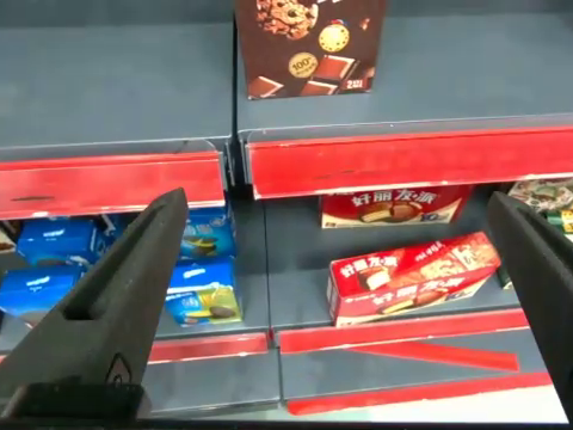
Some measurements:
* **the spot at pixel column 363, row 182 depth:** 12.1 in
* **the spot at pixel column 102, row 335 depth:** 3.0 in
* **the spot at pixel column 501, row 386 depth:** 36.3 in
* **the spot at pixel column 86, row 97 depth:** 12.2 in
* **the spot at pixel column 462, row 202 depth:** 27.0 in
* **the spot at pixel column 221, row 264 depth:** 21.8 in
